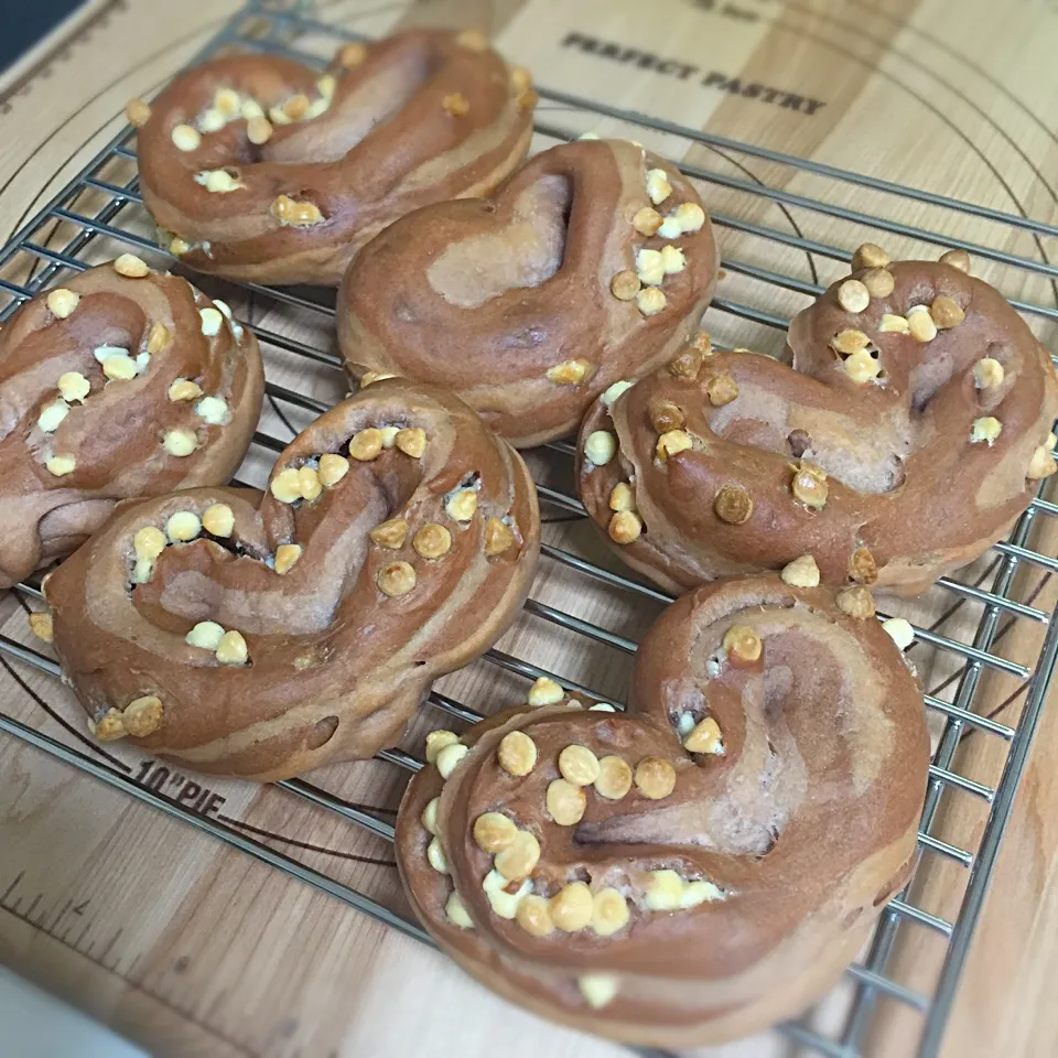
the baked bread roll seen at <679, 821> distance to camera: 12 inches.
farthest of pixel <590, 871> and pixel <970, 607>: Pixel <970, 607>.
pixel <970, 607> → the baked bread roll seen at <679, 821> length: 4 inches.
pixel <637, 435> camera distance: 14 inches.
